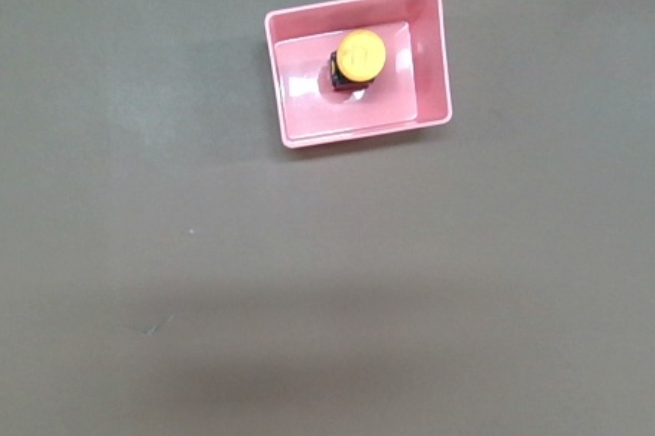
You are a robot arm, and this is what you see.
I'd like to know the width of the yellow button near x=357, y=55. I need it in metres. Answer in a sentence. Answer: Width-wise, the yellow button near x=357, y=55 comes in at 0.039 m.
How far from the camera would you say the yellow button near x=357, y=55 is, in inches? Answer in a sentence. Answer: Seen from the camera, the yellow button near x=357, y=55 lies at a depth of 17.9 in.
